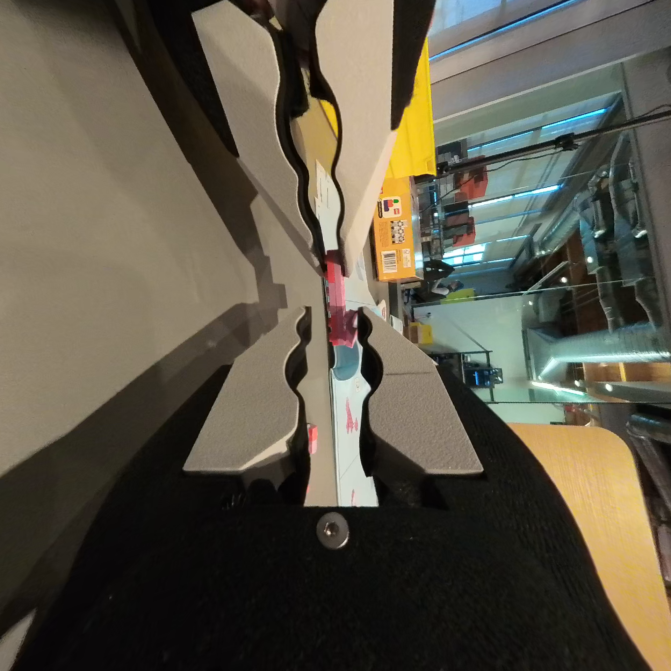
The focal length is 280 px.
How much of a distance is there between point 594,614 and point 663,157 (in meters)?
3.71

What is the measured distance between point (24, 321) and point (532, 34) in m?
3.97

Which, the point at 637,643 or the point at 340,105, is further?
the point at 637,643

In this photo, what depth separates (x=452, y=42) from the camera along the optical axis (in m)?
2.55

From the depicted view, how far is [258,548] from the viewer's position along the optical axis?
0.157 ft

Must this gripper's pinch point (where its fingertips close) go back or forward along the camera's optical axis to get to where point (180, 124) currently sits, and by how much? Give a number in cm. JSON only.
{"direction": "back", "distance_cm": 3.0}

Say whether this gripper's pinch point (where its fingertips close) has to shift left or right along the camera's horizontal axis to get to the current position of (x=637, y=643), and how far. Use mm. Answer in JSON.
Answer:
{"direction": "right", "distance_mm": 428}

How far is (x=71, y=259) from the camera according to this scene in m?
0.08

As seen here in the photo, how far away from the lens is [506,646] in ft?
0.13

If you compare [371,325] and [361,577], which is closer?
[361,577]

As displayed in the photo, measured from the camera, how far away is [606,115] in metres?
3.28

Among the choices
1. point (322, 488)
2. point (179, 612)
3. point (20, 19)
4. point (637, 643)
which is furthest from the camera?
point (637, 643)

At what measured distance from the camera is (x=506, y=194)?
4800mm

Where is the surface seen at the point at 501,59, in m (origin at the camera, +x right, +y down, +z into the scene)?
(1.545, -2.570, 2.623)

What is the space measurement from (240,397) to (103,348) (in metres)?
0.05

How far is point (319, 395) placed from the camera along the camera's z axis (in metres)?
0.23

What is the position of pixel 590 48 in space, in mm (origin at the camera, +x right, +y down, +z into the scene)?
(2143, -2419, 2369)

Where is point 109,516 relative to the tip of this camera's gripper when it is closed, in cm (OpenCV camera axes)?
(-4.5, 5.0, -9.7)

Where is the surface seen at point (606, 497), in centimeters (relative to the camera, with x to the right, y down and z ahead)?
(43.4, 25.9, 45.0)

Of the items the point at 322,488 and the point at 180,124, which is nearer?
the point at 180,124

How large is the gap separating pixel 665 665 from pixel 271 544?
2.350 ft

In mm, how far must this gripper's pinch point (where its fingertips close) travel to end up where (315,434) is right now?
94

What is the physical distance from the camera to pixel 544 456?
1.553ft

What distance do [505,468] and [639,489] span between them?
629 millimetres

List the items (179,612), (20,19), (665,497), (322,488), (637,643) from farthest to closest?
(665,497) → (637,643) → (322,488) → (20,19) → (179,612)

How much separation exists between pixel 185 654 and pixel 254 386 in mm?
56

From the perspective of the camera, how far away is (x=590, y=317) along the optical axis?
4415 millimetres
